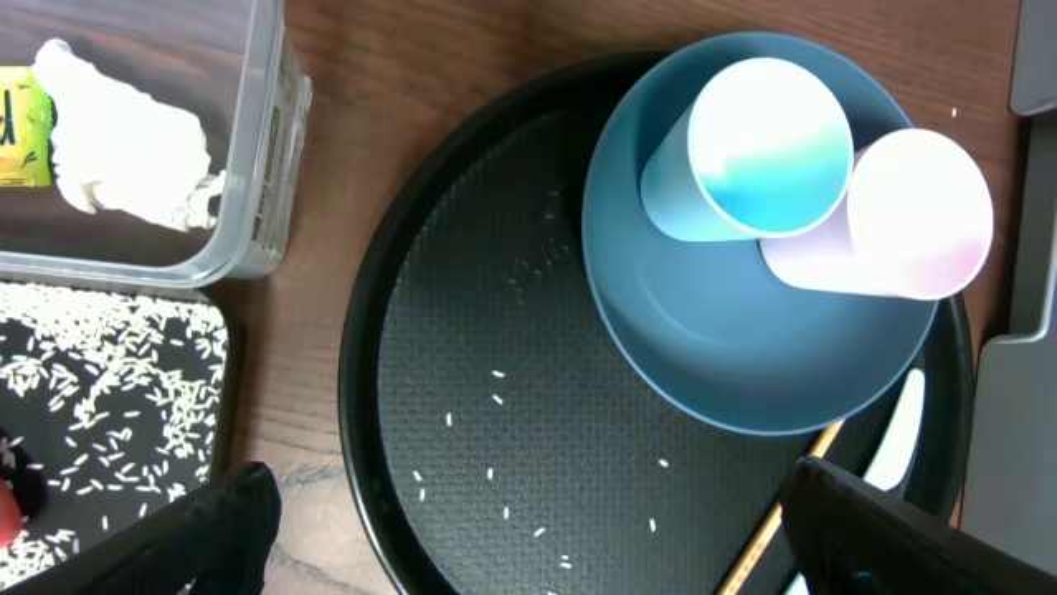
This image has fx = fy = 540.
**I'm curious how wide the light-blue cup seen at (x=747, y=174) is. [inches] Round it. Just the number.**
3

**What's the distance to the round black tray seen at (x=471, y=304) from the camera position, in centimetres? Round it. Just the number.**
28

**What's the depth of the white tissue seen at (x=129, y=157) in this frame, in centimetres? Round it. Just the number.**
23

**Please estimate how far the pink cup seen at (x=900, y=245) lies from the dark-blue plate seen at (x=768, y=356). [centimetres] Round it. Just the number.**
9

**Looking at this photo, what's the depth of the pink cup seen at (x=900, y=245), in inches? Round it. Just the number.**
9

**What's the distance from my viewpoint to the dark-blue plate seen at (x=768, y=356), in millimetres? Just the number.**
304

